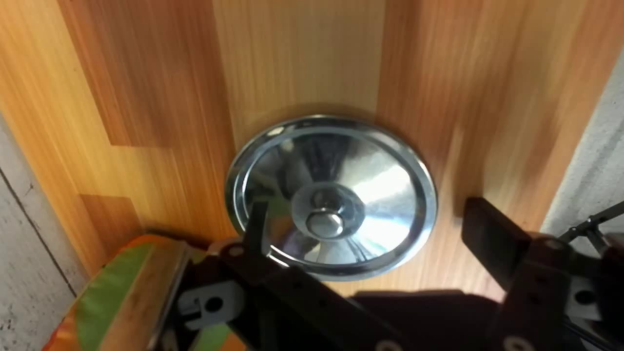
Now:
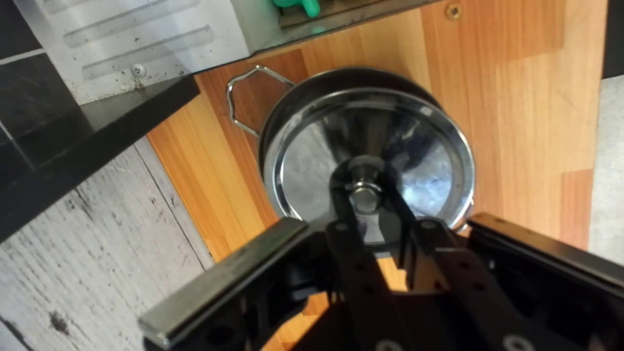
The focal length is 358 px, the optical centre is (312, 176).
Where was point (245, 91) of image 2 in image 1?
out of view
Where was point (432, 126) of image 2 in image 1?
moved
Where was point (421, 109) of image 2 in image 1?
moved
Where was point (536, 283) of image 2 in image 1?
on the gripper
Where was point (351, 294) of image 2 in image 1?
on the gripper
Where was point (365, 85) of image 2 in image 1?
moved
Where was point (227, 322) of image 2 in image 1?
on the gripper
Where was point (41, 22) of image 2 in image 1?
out of view
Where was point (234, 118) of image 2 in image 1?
out of view
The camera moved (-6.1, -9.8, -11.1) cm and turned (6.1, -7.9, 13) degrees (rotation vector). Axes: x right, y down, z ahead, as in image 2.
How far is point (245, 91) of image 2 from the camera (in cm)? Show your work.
In image 1: out of view, so can't triangulate
Depth ≈ 20.1 cm
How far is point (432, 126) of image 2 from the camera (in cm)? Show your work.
In image 1: it moved, so can't triangulate
Depth ≈ 15.8 cm
